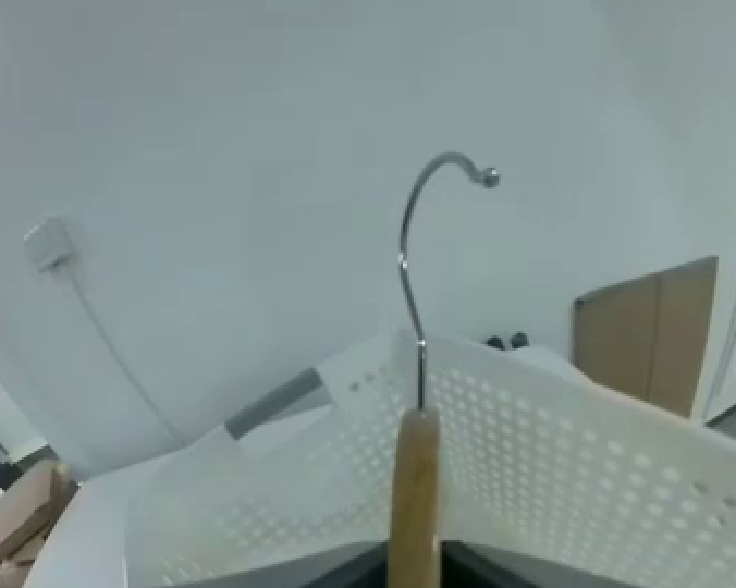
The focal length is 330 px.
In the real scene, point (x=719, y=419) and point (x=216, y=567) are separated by 219 centimeters, point to point.
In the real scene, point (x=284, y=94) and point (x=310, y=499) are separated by 63 centimeters, point to point.
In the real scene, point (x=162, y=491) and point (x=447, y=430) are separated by 25 centimeters, point to point.
